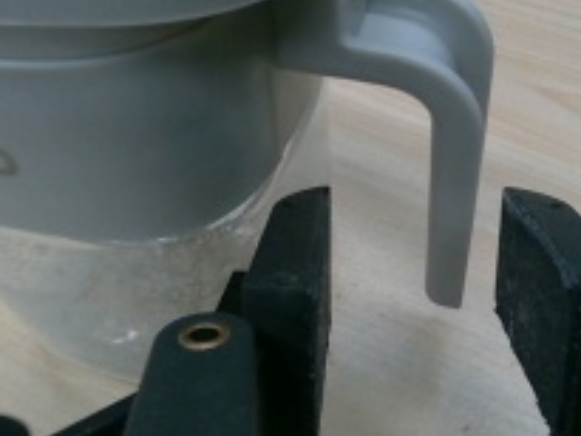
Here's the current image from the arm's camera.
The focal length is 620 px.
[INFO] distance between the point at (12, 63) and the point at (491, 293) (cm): 13.3
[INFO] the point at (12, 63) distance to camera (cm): 7.4
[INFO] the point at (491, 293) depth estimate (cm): 16.6
